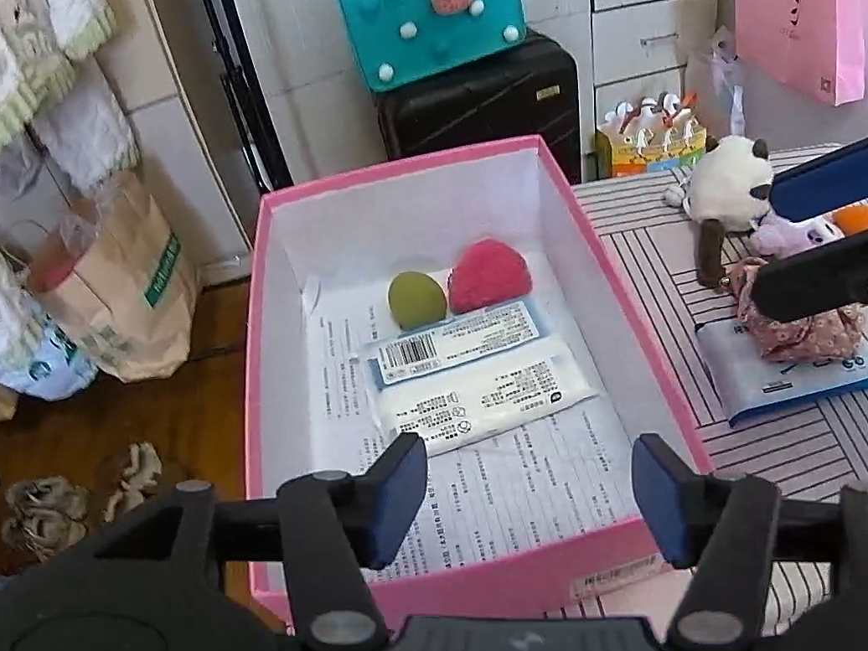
An arm moving in from the image's left side grabs the first object it reaches horizontally. Which is it, the blue tissue pack or the green egg-shaped soft toy? the green egg-shaped soft toy
In 'from the camera, the green egg-shaped soft toy is on the ___ of the plush cat', which option is correct, right or left? left
In standard image pixel coordinates, would the check x(the white packet located at x=493, y=400) < x(the blue tissue pack) pass? yes
Measuring sideways from the plush cat, which edge of the frame, left or right, could a ruler reach only in the longest distance? left
If a short strip of tape had to go all the way around its width, which is it less likely to reach around, the blue-edged packet located at x=452, y=341 or the green egg-shaped soft toy? the blue-edged packet
